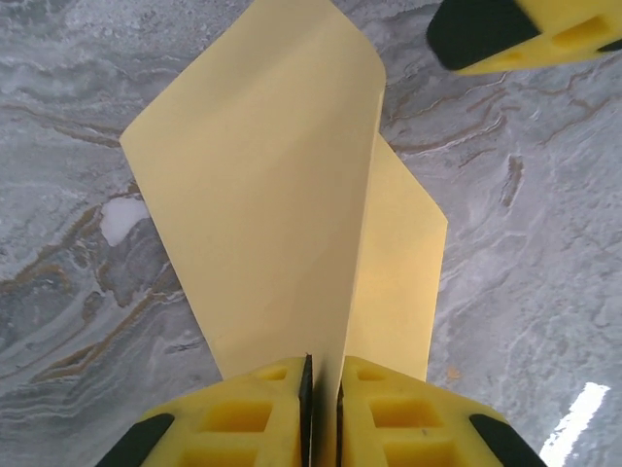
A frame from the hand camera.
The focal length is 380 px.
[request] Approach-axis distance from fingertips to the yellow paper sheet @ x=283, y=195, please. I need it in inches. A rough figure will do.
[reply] About 3 in.
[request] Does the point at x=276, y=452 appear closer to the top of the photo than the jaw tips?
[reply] No.
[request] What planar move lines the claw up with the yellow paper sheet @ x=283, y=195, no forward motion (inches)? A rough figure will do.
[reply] Left by 1 in / up by 1 in.
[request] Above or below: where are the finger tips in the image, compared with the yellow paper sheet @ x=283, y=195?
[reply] Below.
